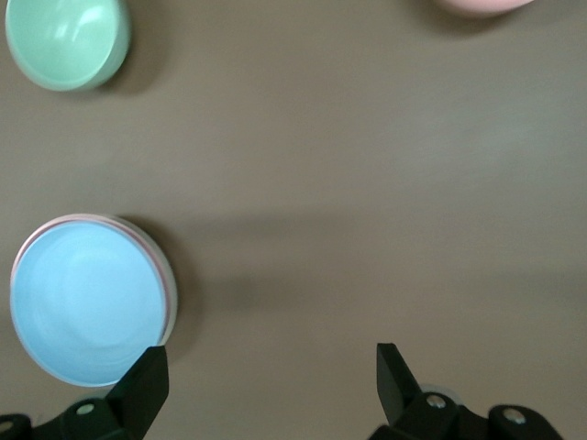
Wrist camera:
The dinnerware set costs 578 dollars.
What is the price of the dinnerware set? 578 dollars
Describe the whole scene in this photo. A plain greyish-brown surface is seen from above, with a stack of round plates at the left, a light blue one on top. A mint green bowl sits in the upper left corner and part of a pink object shows at the top right. Two black gripper fingers reach in from the bottom edge.
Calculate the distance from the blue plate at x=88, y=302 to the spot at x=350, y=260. 32.4 cm
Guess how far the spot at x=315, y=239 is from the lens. 40.5 cm
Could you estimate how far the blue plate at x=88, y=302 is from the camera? 43.3 cm
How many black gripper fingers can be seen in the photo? There are two black gripper fingers.
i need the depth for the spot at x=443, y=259 38.3 cm
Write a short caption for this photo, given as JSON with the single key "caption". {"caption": "A robot gripper above a table with stacked plates and a green bowl"}
